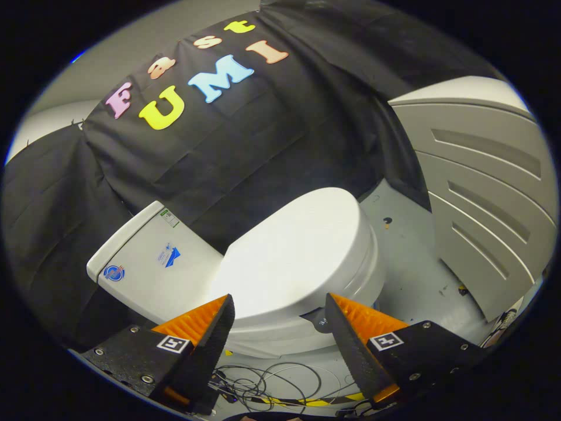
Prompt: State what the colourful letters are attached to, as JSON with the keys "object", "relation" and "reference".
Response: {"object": "colourful letters", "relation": "on", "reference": "black cloth"}

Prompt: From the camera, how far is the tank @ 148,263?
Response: approximately 331mm

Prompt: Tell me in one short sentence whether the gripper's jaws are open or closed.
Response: The gripper's jaws are open, with a clear gap between them.

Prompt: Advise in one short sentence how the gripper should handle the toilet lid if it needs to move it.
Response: Grip the lid by its front edge and swing it slowly about its hinge, without letting it slam.

